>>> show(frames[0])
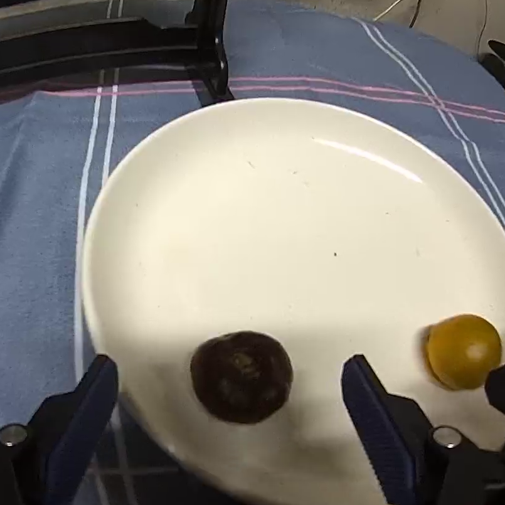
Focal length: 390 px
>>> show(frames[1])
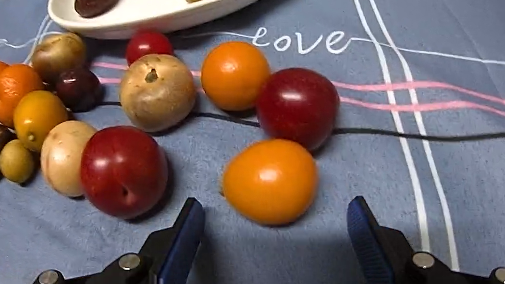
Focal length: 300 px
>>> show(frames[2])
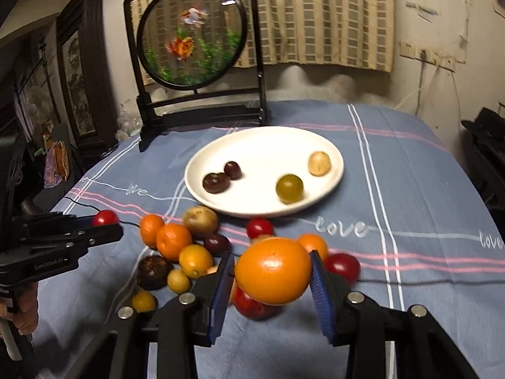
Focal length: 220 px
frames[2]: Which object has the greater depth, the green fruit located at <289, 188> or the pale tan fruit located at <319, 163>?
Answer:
the pale tan fruit
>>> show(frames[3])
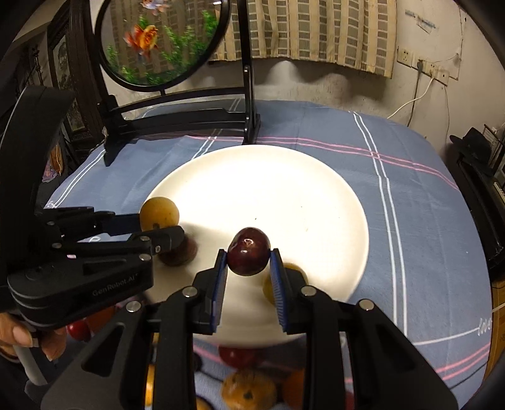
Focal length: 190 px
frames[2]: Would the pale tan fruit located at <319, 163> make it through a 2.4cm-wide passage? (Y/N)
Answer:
N
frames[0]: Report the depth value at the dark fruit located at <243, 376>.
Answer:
14.7cm or so.
